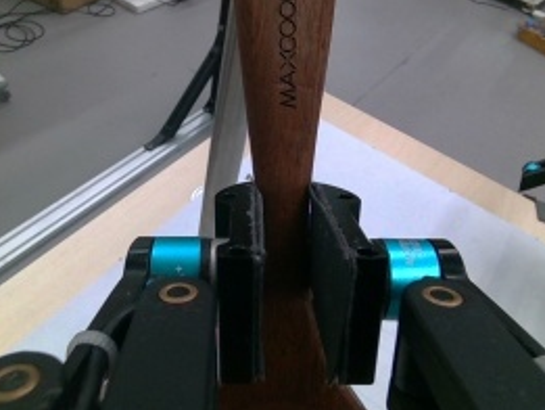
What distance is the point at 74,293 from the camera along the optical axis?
45.1 cm

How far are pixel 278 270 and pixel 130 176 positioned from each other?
1361 millimetres

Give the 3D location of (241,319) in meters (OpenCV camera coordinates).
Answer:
(-0.006, 0.020, 0.080)

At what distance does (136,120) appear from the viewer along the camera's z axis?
1605mm

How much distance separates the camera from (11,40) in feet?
5.871

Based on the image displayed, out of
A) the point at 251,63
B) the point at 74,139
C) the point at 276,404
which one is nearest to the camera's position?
the point at 251,63

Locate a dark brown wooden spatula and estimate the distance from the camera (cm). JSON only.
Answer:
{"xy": [285, 84], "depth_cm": 9.8}

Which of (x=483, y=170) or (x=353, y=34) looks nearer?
(x=483, y=170)

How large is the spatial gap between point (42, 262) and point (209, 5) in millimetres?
2131

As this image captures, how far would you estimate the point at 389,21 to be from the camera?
8.331ft

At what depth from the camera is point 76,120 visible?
1.542m

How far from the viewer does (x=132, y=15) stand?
2091 mm

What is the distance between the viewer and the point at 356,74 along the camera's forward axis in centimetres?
209.5

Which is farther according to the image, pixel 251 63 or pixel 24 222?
pixel 24 222

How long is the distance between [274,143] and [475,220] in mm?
609

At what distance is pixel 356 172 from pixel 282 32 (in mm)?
579

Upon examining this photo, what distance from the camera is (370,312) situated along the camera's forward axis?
8.1cm

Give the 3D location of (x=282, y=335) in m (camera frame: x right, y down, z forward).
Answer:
(0.002, 0.033, 0.117)
